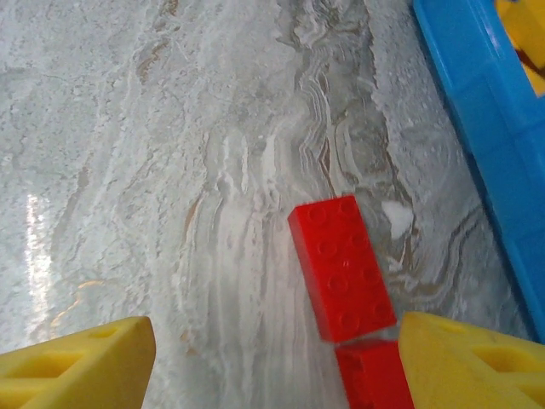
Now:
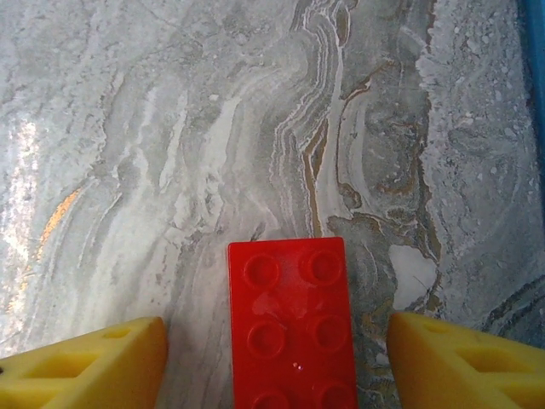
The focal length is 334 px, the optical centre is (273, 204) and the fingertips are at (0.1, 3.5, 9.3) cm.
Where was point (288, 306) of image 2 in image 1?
[334, 231]
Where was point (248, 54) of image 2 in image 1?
[273, 109]
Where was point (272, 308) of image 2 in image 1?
[326, 233]
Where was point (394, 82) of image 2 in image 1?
[361, 109]
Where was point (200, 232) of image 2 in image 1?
[270, 212]
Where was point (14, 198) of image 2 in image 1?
[165, 210]
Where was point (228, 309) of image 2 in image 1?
[296, 250]
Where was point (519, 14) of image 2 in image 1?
[425, 56]
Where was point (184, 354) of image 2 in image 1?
[278, 281]
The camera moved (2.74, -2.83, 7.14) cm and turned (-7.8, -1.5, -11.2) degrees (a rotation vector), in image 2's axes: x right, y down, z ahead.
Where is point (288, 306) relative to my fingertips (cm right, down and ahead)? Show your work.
Match in image 1: (334, 231)
Lens distortion: small
Without the rotation = (334, 231) rotated by (7.8, 1.5, 11.2) degrees = (341, 198)
Shift in y = 198 − 306 = -108 px
Pixels from centre = 198 − 204 = -6 px
Depth = (focal length × move down − pixels from centre × move ahead) ÷ shift = (334 × (-2.83) − (-6) × 7.14) ÷ (-108) = (-945.22 − (-42.84)) ÷ (-108) = -902.38 ÷ (-108) = 8.4 cm
Right of the camera = (x − centre x) × depth ÷ focal length = (288 − 273) × 8.4 ÷ 334 = 0.4 cm
Down from the camera = (y − centre y) × depth ÷ focal length = (306 − 204) × 8.4 ÷ 334 = 2.6 cm
From the fingertips = (right, down, depth) − fingertips = (0.4, 2.6, 8.4) − (0.1, 3.5, 9.3) = (0.3, -0.9, -0.9) cm
Would the fingertips close on that exact spot? maybe
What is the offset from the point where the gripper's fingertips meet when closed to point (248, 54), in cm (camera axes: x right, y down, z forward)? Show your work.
Match in image 1: (273, 109)
Lens distortion: small
Without the rotation = (273, 109) rotated by (7.8, 1.5, 11.2) degrees = (306, 61)
Shift in x = 306 − 248 = 58 px
Pixels from centre = 306 − 273 = 33 px
Depth = (focal length × move right − pixels from centre × move ahead) ÷ shift = (334 × 2.74 − 33 × 7.14) ÷ 58 = (915.16 − 235.62) ÷ 58 = 679.54 ÷ 58 = 11.7 cm
Right of the camera = (x − centre x) × depth ÷ focal length = (248 − 273) × 11.7 ÷ 334 = -0.9 cm
Down from the camera = (y − centre y) × depth ÷ focal length = (54 − 204) × 11.7 ÷ 334 = -5.3 cm
From the fingertips = (right, down, depth) − fingertips = (-0.9, -5.3, 11.7) − (0.1, 3.5, 9.3) = (-1.0, -8.8, 2.4) cm
Would the fingertips close on that exact spot? no
